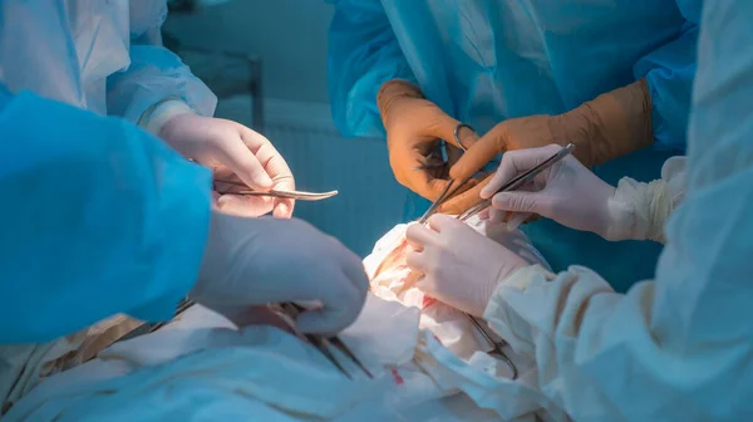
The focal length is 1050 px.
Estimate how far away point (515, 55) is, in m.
1.131
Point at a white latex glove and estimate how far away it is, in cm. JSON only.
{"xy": [589, 196], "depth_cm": 99.5}
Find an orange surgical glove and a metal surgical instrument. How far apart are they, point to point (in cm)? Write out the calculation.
Orange surgical glove: pixel (577, 127), depth ~ 108.3 cm
Metal surgical instrument: pixel (276, 192), depth ~ 107.7 cm
Gap in the image plane ~ 31.7 cm
Depth gap = 108.3 - 107.7 = 0.6 cm
Straight-line distance = sqrt(gap in the image plane**2 + depth gap**2) = sqrt(31.7**2 + 0.6**2) = 31.7 cm
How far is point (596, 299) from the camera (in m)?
0.819
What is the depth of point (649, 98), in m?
1.076
